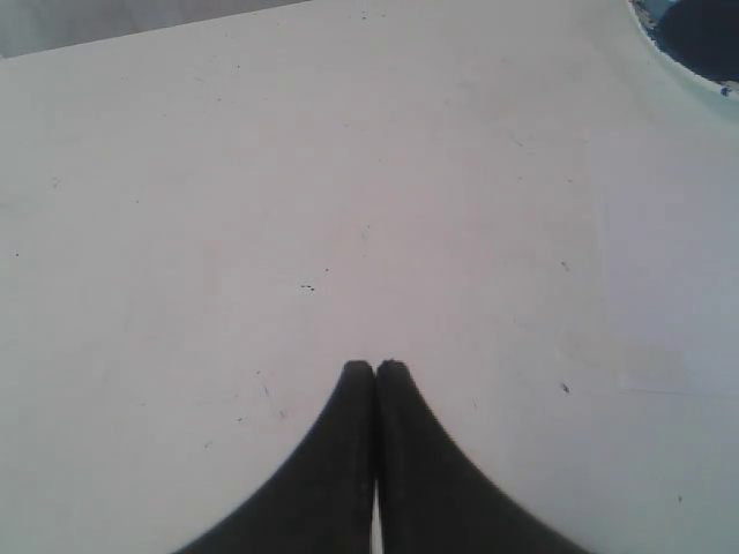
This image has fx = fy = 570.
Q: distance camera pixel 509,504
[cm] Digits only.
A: 6.9
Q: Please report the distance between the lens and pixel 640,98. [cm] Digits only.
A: 41.0
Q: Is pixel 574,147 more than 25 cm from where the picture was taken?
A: yep
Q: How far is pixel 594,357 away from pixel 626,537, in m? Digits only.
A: 0.079
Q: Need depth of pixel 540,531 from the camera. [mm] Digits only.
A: 64
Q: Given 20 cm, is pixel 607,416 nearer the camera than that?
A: nope
